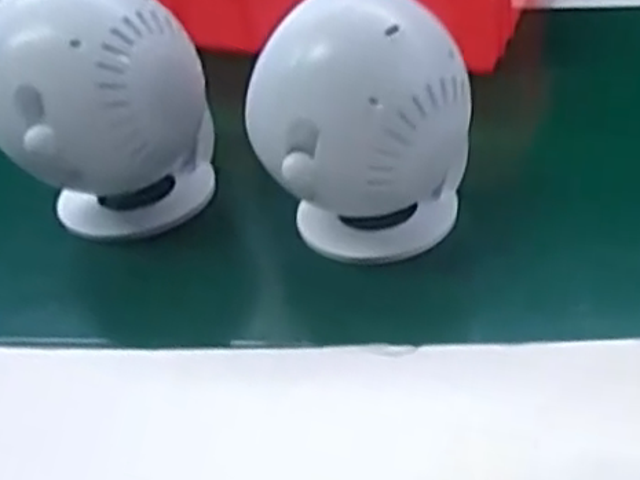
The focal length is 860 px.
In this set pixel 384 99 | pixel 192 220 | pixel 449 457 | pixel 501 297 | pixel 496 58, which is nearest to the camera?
pixel 449 457

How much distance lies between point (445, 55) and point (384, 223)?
0.106 m

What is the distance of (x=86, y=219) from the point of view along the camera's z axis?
550mm

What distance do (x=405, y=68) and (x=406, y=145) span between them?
1.40 inches

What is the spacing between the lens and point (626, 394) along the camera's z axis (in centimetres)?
36.5

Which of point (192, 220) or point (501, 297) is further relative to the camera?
point (192, 220)

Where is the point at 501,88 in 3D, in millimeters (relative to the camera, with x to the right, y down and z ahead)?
(135, -111, 637)

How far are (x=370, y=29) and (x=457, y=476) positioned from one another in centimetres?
21.0

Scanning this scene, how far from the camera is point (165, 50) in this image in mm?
505

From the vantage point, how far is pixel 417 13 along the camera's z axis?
1.440ft

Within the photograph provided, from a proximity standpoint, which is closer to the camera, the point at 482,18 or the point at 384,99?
the point at 384,99

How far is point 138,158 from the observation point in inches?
20.29

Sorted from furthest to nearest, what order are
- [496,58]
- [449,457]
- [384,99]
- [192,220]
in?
[496,58]
[192,220]
[384,99]
[449,457]

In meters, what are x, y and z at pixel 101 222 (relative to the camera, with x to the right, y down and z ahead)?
(-0.126, -0.008, 0.548)

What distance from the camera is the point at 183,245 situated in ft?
1.798

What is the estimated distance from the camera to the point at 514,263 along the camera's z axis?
1.633 ft

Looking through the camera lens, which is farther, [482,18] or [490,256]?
[482,18]

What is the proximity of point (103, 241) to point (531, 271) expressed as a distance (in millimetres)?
251

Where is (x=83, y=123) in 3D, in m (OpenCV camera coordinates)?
(-0.116, -0.057, 0.479)

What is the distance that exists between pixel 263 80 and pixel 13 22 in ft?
0.432

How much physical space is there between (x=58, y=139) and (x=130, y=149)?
4.3cm

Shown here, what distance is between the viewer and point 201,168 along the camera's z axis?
567mm

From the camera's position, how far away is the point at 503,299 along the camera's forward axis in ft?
1.539
